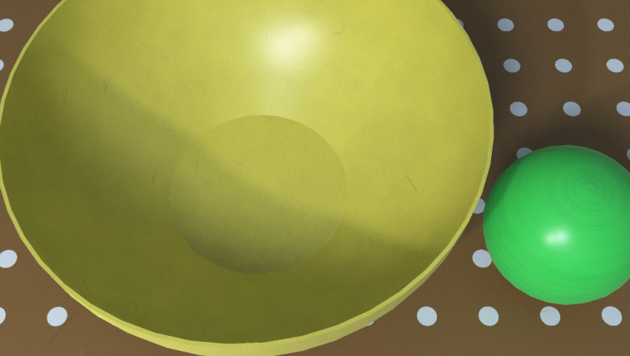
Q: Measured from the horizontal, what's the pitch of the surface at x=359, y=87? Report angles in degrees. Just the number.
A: 39
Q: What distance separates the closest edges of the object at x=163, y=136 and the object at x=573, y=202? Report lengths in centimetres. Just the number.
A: 1.1
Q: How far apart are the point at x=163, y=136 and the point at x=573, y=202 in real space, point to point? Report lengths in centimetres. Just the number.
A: 16.2
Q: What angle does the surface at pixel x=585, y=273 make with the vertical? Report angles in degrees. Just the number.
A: 29
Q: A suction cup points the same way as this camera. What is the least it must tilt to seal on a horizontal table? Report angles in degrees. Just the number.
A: 28
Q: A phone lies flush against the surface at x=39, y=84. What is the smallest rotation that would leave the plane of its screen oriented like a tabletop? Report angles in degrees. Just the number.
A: 81
